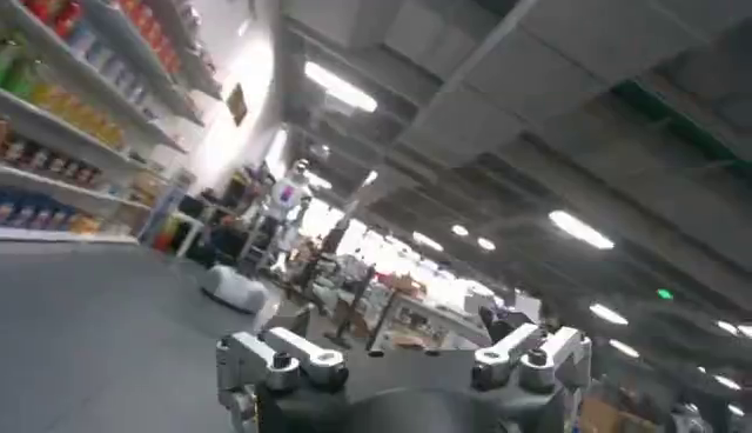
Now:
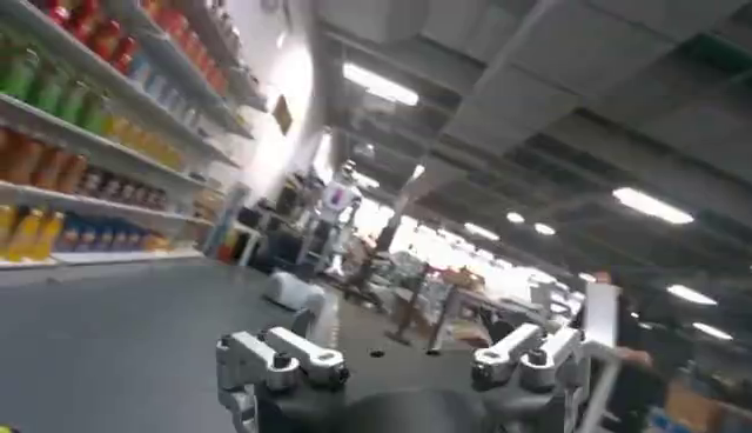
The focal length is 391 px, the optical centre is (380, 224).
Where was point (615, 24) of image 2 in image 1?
[560, 60]
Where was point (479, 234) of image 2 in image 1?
[425, 244]
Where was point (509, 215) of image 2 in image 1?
[454, 228]
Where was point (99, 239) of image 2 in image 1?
[17, 214]
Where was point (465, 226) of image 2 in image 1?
[413, 235]
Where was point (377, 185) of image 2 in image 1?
[329, 186]
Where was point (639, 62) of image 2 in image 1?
[578, 98]
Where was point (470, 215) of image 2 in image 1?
[418, 225]
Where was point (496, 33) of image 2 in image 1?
[455, 53]
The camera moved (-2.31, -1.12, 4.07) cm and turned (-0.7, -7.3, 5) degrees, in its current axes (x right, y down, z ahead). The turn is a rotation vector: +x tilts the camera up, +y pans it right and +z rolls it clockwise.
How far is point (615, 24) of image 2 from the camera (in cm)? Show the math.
Same point in image 1: (560, 60)
Lens distortion: small
Without the rotation = (560, 60) rotated by (0.7, 7.3, -5) degrees = (609, 24)
Shift in x = 609 − 615 = -6 px, too small to triangulate
Depth ≈ 265.4 cm
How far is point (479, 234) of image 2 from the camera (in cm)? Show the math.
Same point in image 1: (425, 244)
Lens distortion: small
Without the rotation = (425, 244) rotated by (0.7, 7.3, -5) degrees = (478, 233)
Shift in x = 478 − 479 = -1 px, too small to triangulate
Depth ≈ 727.8 cm
